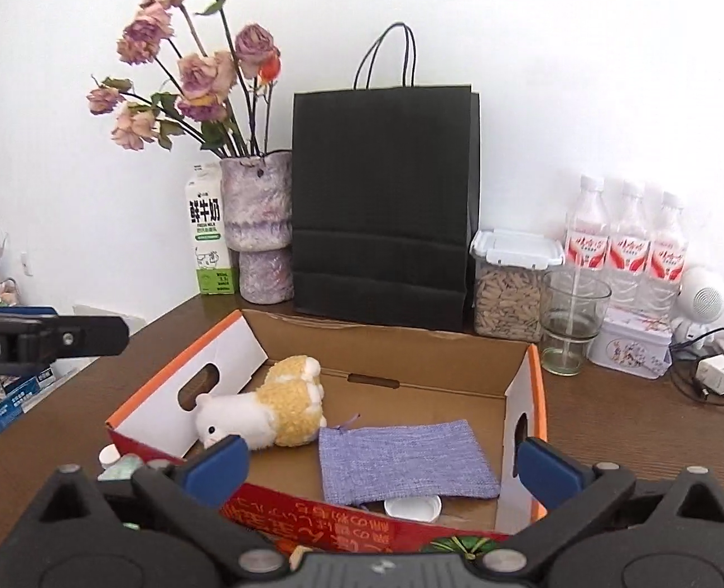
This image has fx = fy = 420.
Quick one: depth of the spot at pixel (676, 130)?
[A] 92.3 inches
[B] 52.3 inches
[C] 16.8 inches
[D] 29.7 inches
C

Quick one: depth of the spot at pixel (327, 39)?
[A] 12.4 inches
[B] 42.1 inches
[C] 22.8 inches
C

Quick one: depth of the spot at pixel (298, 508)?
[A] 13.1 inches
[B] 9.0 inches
B

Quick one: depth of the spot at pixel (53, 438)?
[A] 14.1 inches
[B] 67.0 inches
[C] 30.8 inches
A

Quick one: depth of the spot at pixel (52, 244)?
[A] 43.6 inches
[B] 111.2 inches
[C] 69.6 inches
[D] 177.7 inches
A

